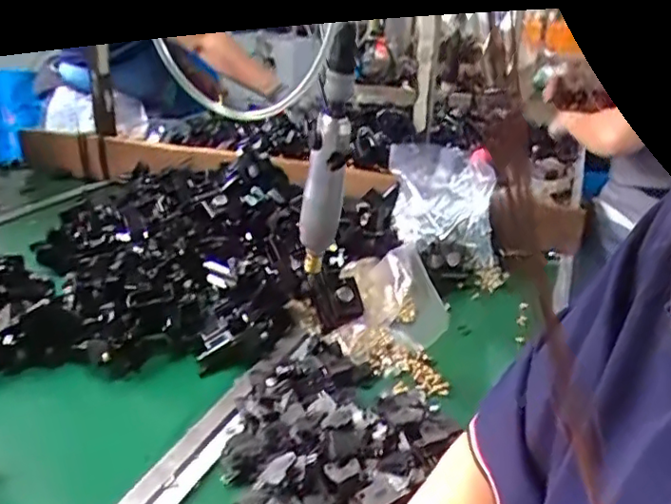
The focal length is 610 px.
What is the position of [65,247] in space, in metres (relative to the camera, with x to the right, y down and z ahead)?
(-0.379, -0.006, 0.855)

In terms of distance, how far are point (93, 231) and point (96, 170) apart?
0.57 metres

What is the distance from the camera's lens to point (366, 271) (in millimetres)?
801

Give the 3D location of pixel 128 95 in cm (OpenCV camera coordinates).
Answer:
(-47.9, -36.2, 141.4)

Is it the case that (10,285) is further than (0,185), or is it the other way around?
(0,185)

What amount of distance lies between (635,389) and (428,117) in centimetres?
80.8

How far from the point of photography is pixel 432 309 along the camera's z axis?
0.80 meters

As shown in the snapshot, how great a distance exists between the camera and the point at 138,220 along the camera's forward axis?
0.90 meters

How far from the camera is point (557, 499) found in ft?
0.90

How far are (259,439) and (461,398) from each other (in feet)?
0.75

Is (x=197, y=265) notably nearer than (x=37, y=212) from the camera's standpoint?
Yes

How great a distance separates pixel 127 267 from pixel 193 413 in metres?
0.29

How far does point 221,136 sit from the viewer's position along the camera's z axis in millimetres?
1239

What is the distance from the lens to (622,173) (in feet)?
4.36

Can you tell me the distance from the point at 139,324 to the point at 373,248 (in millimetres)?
386

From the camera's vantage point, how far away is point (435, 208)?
0.91m

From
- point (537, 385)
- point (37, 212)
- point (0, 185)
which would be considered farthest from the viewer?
point (0, 185)

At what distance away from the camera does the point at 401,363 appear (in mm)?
683

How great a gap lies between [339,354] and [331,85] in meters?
0.29

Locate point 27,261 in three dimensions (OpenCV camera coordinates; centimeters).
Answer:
(-42.5, 1.4, 84.0)

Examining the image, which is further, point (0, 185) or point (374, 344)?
point (0, 185)

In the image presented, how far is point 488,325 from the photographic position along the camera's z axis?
0.78m

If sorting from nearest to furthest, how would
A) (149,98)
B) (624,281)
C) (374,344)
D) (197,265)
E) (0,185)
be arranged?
(624,281), (374,344), (197,265), (0,185), (149,98)
